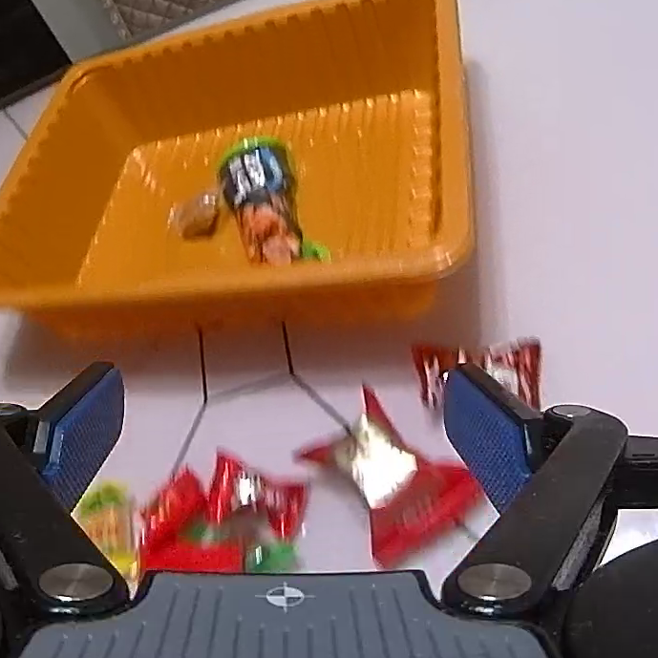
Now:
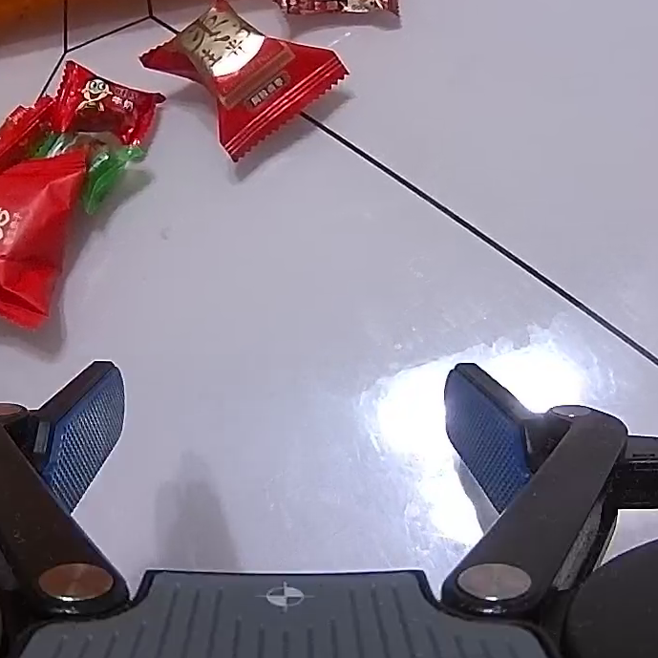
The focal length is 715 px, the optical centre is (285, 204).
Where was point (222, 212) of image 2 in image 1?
hidden
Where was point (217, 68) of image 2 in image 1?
[369, 490]
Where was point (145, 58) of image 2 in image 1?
[296, 457]
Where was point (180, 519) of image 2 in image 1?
out of view
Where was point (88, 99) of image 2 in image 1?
[241, 499]
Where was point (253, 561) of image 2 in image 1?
out of view
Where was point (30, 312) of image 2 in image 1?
out of view
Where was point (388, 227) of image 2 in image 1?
hidden
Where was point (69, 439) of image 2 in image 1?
on the gripper
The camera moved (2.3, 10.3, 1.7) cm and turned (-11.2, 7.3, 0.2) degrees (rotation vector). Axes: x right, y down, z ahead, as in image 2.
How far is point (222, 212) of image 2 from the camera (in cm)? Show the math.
In image 1: hidden, so can't triangulate
Estimated depth ≈ 25.1 cm
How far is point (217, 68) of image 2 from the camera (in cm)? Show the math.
In image 1: (369, 490)
Lens distortion: too large to triangulate
Estimated depth ≈ 24.5 cm
